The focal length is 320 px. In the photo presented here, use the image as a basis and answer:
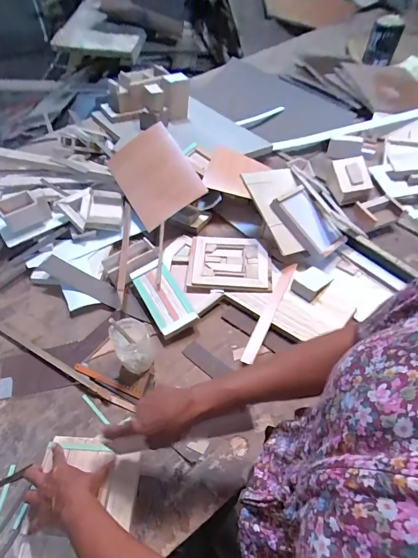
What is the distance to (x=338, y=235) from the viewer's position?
74.4cm

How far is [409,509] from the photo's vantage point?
0.161 m

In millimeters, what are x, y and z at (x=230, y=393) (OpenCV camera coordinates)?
(25, 135, 360)

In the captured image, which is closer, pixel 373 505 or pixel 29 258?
pixel 373 505

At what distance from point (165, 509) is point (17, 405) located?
318 mm

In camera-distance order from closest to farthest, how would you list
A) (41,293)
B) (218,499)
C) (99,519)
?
1. (99,519)
2. (218,499)
3. (41,293)

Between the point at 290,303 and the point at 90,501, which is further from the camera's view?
the point at 290,303

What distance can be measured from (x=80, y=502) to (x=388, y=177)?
1024 millimetres

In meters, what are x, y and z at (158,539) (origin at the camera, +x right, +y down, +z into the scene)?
(-0.070, 0.368, 0.408)

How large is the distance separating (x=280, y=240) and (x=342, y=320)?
0.687 feet

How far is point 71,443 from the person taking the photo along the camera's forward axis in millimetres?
468

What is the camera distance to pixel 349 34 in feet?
5.646

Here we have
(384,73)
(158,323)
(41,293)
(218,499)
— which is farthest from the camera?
(384,73)

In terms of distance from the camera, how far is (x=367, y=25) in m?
1.837

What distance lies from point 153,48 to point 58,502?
7.184ft

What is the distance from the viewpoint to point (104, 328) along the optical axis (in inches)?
24.86

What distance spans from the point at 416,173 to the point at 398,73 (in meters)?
0.623

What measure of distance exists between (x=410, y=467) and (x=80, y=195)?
0.832 metres

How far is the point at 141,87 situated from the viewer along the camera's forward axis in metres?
0.920

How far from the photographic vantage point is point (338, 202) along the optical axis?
862mm

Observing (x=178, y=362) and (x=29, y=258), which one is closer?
(x=178, y=362)

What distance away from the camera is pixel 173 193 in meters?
0.827

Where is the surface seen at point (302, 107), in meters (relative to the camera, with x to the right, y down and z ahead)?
(0.304, -0.553, 1.179)
